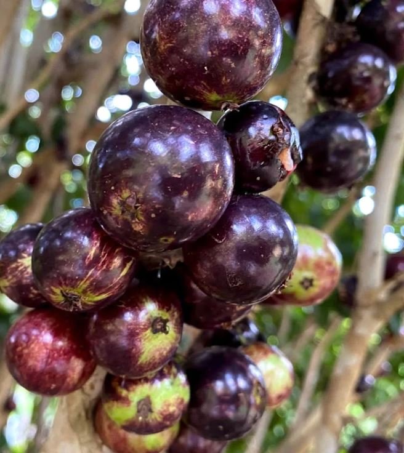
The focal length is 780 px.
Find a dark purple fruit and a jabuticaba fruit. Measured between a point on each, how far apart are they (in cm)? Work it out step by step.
Dark purple fruit: at (161, 178), depth ≈ 13.8 cm
Jabuticaba fruit: at (80, 263), depth ≈ 15.3 cm
Gap across the image ≈ 2.3 cm
Depth gap = 15.3 - 13.8 = 1.5 cm
Straight-line distance = √(gap across the image² + depth gap²) = √(2.3² + 1.5²) = 2.7 cm
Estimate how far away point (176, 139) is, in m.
0.140
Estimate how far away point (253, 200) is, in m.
0.154
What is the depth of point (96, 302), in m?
0.156
